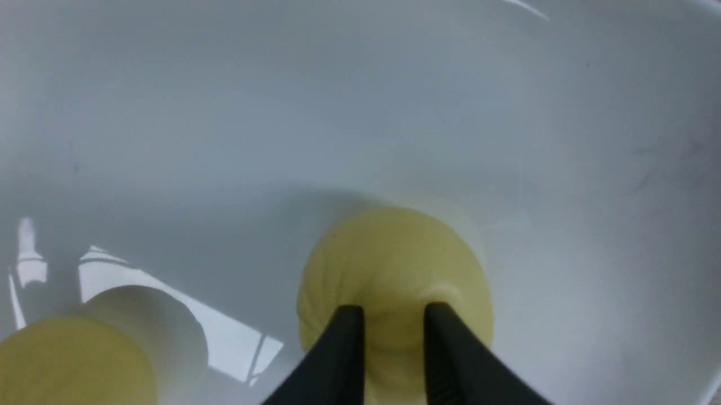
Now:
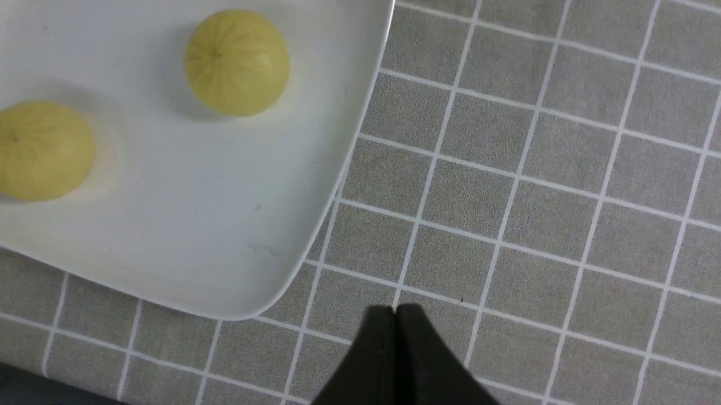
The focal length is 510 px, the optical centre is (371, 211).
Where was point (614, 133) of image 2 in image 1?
out of view
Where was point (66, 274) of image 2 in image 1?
out of view
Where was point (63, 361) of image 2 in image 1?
out of view
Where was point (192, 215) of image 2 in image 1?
out of view
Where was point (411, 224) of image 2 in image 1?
out of view
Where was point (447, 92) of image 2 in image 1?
out of view
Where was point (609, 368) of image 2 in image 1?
out of view
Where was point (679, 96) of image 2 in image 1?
out of view
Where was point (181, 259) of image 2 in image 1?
out of view
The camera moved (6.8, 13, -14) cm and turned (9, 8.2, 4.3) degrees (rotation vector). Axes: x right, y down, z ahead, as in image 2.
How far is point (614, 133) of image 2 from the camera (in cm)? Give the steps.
Match in image 1: out of view, so can't triangulate
Estimated depth ≈ 29.2 cm
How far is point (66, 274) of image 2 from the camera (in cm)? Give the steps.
Match in image 1: out of view, so can't triangulate
Estimated depth ≈ 30.7 cm
